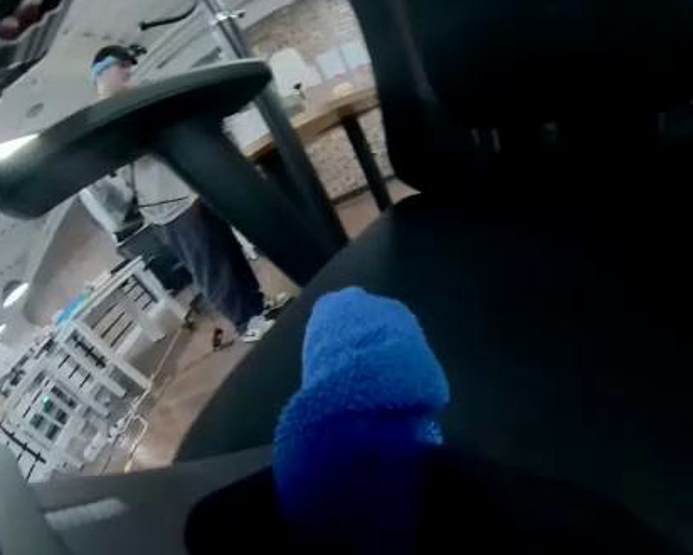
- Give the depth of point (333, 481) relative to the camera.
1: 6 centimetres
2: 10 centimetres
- 1
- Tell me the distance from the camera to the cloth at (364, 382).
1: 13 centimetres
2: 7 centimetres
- 2
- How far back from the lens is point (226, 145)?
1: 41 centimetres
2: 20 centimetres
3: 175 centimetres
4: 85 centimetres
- 2
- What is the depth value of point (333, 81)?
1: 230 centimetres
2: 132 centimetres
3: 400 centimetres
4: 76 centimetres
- 1
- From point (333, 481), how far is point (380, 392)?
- 3 centimetres.
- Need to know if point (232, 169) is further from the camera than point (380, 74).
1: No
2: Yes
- 1
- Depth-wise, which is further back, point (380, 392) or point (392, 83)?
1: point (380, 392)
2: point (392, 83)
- 2
